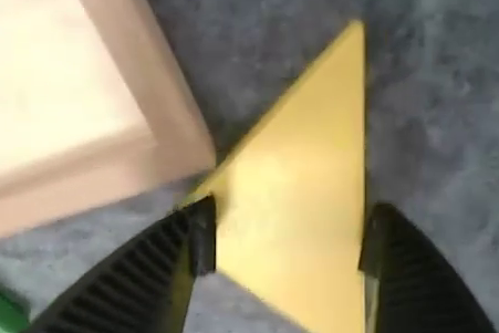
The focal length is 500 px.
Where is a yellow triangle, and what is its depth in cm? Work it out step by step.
Location: (289, 187)
Edges: (195, 193), (363, 194)
Size in the image = sqrt((363 - 195)^2 + (194 - 193)^2) = 168 px
Real size ≈ 4.0 cm
Depth = focal length * real size / size in the image = 500 * 4.0 / 168 = 11.9 cm
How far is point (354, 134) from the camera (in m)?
0.109
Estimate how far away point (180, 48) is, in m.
0.107
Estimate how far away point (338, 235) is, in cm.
12.1
